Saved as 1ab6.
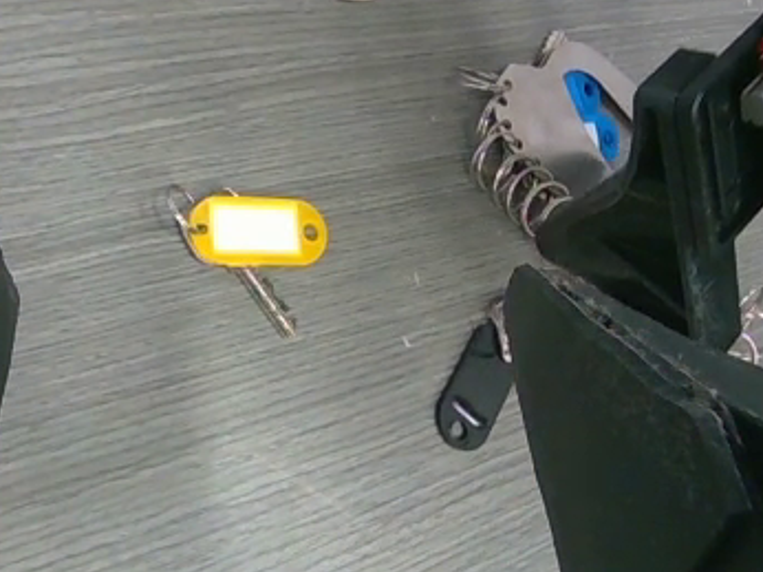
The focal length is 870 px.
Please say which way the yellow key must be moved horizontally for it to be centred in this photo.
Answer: right
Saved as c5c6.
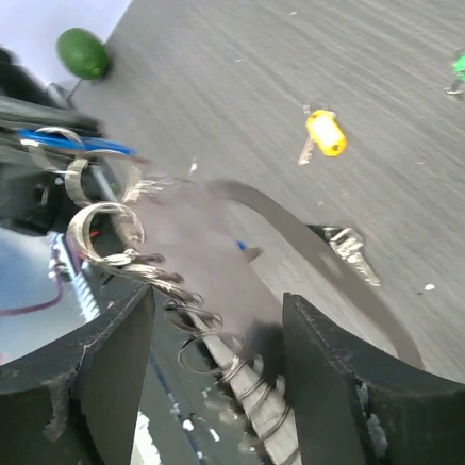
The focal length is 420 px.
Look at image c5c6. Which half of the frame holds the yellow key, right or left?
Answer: right
